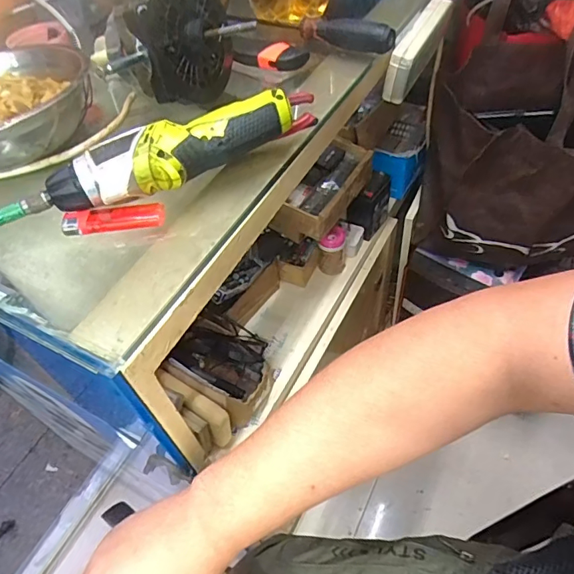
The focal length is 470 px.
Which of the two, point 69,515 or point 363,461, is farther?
point 69,515

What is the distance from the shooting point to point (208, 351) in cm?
67.9

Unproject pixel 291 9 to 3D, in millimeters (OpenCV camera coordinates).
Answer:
(6, -371, 630)

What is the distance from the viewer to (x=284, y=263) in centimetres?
77.9

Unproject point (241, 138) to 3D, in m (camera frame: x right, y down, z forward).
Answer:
(-0.037, -0.120, 0.382)

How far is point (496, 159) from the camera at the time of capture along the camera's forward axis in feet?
2.496

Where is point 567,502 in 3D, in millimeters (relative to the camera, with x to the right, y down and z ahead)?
(282, 217, 474)

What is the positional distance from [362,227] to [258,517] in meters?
0.612

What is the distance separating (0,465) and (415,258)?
4.216 feet

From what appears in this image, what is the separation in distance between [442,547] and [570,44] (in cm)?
71.7

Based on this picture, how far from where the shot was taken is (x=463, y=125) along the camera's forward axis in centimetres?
74.8

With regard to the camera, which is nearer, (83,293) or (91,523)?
(83,293)

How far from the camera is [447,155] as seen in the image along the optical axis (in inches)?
31.86

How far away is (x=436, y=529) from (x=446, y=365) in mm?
969

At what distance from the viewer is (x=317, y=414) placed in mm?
322

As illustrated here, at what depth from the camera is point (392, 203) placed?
965mm

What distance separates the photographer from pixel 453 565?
428 millimetres

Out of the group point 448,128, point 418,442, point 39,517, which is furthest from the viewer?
point 39,517

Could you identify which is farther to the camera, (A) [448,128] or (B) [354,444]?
(A) [448,128]

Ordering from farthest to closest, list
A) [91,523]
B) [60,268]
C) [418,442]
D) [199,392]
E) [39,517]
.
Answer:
[39,517] → [91,523] → [199,392] → [60,268] → [418,442]

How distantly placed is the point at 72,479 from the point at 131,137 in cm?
121.9

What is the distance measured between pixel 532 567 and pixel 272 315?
1.640 feet

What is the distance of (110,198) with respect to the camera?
0.362 metres
